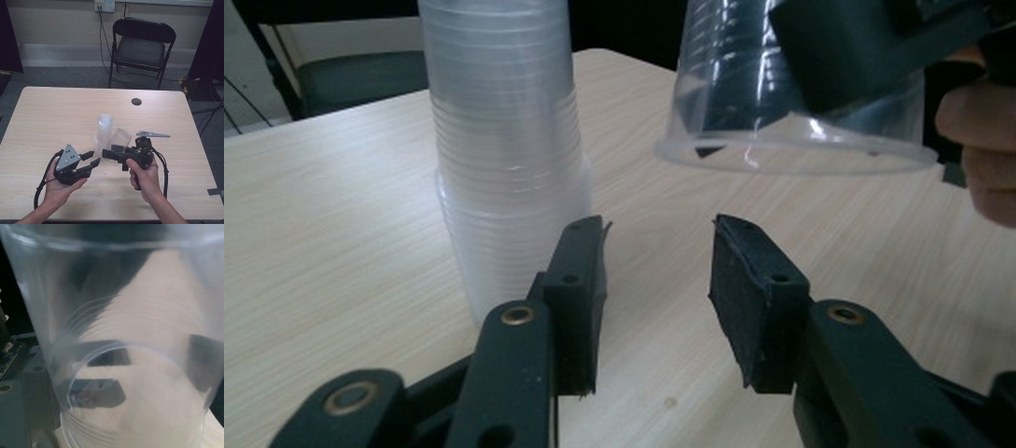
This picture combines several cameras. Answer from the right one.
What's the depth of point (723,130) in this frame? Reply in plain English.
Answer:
From where the picture was taken, point (723,130) is about 10.1 cm away.
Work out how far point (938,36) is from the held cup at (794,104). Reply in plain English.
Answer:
Going straight from point (938,36) to the held cup at (794,104) covers 2.8 cm.
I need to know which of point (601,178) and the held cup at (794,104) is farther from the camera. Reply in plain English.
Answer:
In terms of distance to the camera, between point (601,178) and the held cup at (794,104) the larger belongs to point (601,178).
